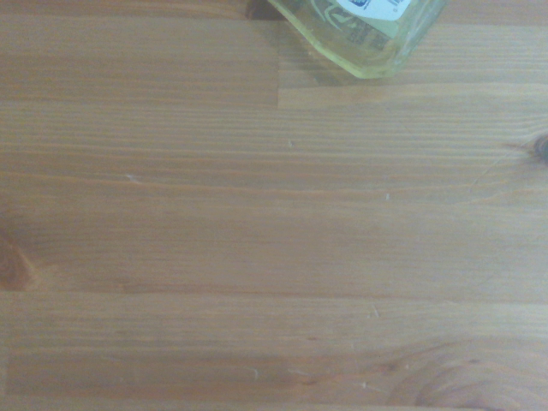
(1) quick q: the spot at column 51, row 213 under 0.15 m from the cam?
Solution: no
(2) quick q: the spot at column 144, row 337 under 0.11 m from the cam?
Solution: no
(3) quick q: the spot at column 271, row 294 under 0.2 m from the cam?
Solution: no
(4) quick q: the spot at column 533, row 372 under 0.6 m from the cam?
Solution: yes
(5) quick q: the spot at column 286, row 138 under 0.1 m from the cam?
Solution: no
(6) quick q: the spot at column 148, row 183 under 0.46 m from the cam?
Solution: yes
